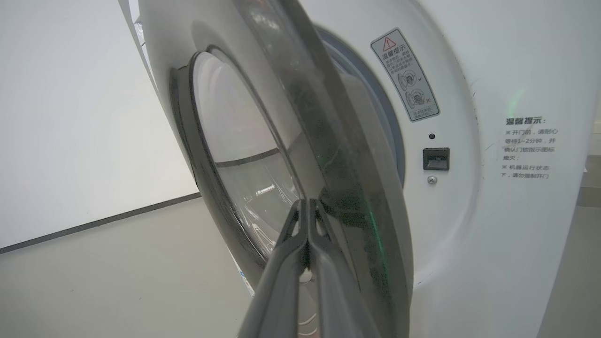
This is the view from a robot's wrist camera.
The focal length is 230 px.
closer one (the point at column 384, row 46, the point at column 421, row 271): the point at column 384, row 46
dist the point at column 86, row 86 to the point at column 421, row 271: 51.0 inches
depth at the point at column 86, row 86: 36.3 inches
